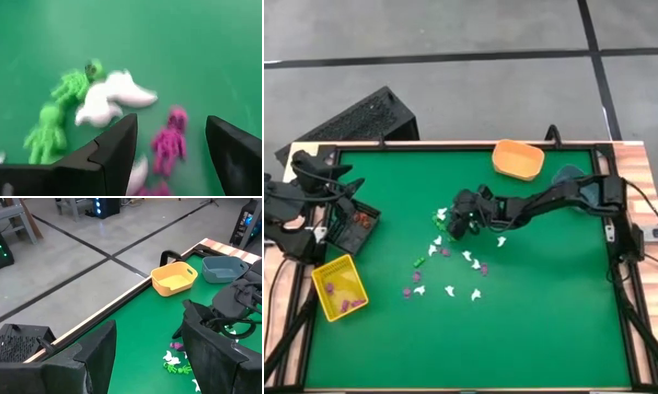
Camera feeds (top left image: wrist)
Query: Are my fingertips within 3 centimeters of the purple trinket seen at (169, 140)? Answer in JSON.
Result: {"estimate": true}
